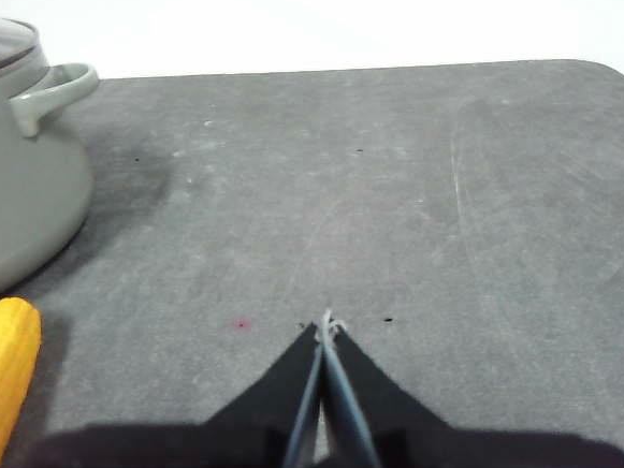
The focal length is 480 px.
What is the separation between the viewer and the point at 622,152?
45.1cm

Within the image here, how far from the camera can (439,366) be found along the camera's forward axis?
257mm

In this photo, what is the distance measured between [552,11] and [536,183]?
40.3 centimetres

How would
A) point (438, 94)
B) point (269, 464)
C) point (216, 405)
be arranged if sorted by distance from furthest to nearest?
1. point (438, 94)
2. point (216, 405)
3. point (269, 464)

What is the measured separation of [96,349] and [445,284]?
21.5cm

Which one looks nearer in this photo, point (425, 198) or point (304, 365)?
point (304, 365)

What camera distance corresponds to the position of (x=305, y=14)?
67.9 centimetres

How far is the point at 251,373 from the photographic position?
0.261 metres

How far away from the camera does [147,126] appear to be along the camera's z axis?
56.1cm

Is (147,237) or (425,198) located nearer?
(147,237)

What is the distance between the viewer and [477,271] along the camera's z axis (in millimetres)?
321

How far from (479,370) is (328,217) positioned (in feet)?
0.575

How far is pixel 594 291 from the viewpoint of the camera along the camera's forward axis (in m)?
0.298

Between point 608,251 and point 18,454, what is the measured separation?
369 mm

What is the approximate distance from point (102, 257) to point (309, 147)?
231mm

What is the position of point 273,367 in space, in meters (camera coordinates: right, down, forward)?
(-0.008, 0.028, 0.100)

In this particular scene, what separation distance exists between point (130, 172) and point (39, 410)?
26.2cm

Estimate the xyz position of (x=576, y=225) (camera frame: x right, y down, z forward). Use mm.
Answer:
(198, -6, 358)

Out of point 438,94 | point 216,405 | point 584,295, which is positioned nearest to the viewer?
point 216,405

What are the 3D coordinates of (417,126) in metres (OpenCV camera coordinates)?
(0.116, -0.119, 0.530)

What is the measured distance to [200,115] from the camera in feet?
1.915

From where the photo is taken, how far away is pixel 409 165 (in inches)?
17.82

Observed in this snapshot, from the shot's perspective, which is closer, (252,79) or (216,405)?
(216,405)
